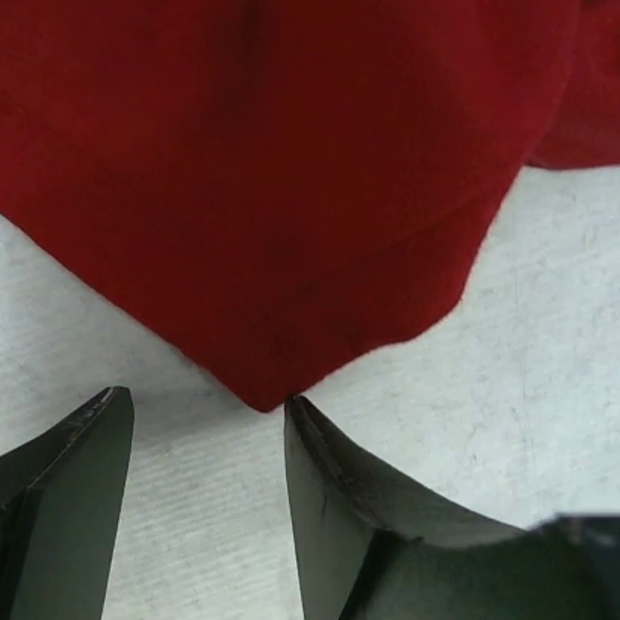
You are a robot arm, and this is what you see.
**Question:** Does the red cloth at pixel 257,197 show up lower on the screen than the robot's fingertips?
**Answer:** no

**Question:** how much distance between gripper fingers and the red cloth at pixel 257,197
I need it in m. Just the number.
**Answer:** 0.053

